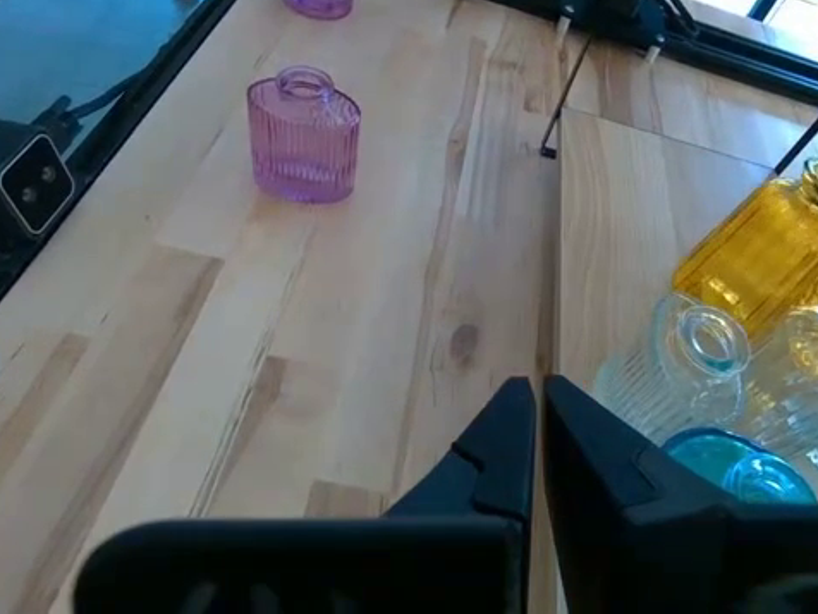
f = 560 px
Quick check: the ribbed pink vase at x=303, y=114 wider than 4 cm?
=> yes
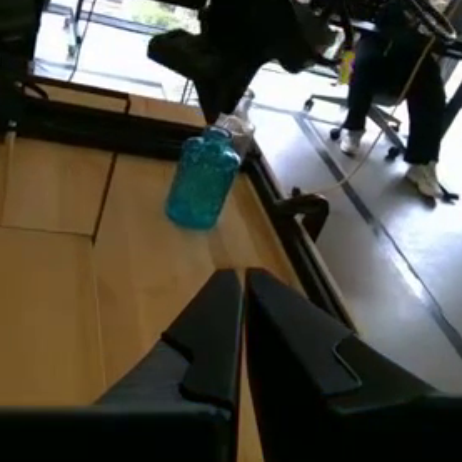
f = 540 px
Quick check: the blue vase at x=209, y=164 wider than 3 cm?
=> yes
